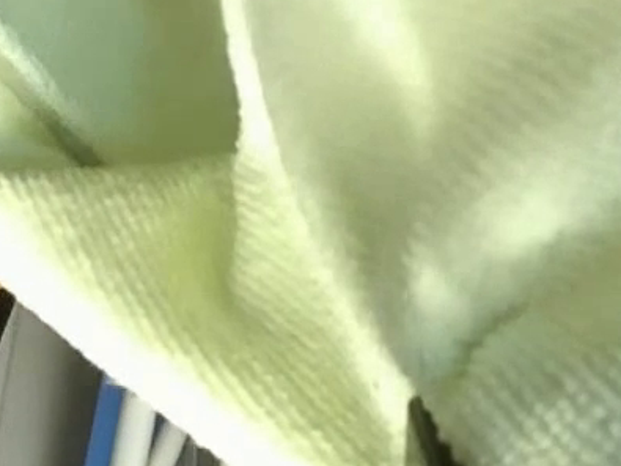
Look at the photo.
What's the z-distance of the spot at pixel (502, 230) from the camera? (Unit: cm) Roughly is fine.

around 16 cm

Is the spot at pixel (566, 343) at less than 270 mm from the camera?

yes

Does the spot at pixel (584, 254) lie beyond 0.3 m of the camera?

no

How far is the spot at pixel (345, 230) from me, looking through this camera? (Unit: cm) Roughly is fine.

around 17 cm

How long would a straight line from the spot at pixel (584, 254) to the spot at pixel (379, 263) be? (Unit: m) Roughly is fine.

around 0.03 m

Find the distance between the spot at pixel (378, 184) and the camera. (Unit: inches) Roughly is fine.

around 7 in

